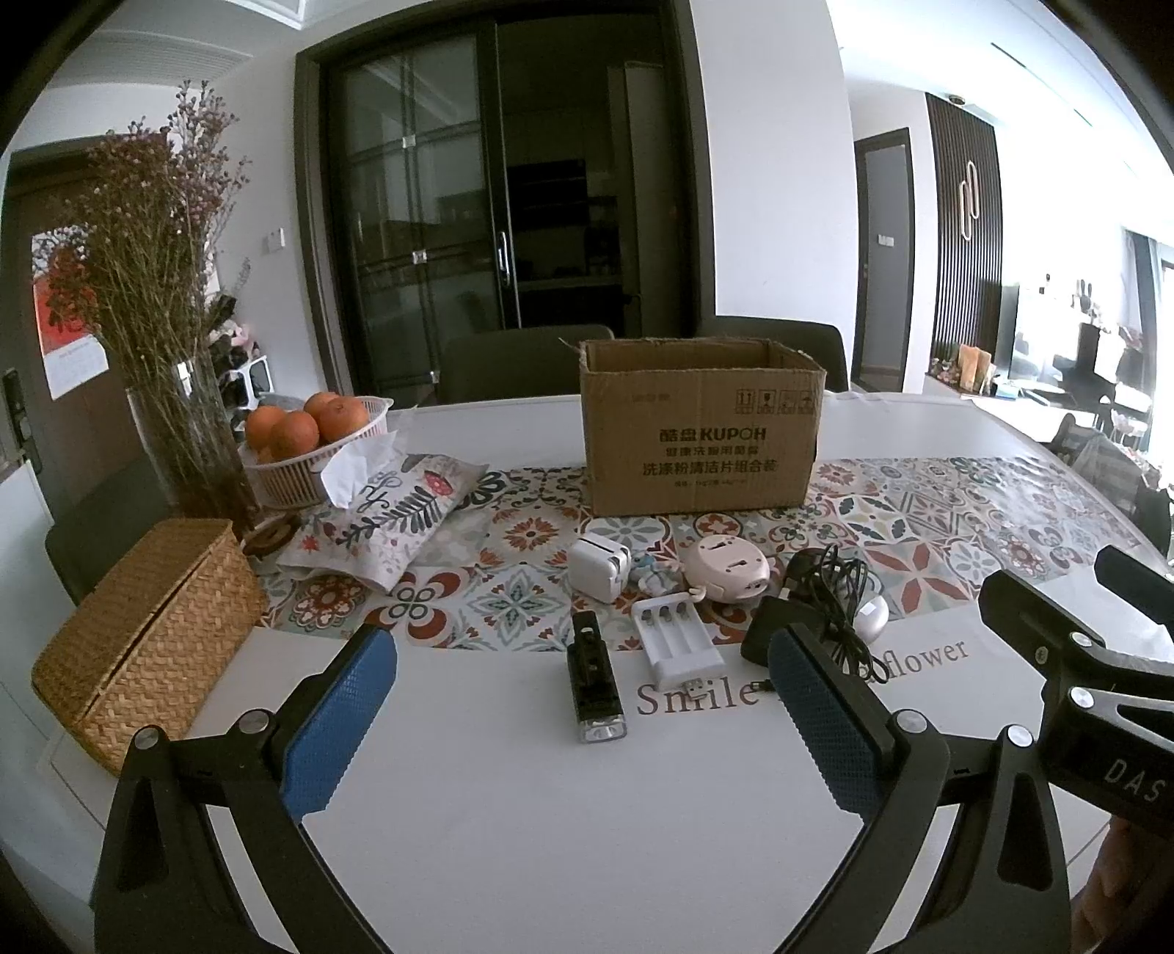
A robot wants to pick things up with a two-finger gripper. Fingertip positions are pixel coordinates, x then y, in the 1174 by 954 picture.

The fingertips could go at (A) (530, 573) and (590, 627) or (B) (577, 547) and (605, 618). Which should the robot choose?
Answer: B

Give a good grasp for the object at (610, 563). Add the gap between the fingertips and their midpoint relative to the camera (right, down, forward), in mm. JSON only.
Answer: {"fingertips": [[558, 558], [651, 595]], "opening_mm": 88, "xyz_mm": [16, 61, 356]}

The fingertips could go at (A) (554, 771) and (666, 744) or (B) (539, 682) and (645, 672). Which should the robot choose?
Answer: B

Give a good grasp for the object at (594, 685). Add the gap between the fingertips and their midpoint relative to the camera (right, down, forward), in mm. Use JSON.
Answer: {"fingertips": [[556, 688], [630, 674]], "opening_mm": 47, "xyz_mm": [7, 114, 266]}

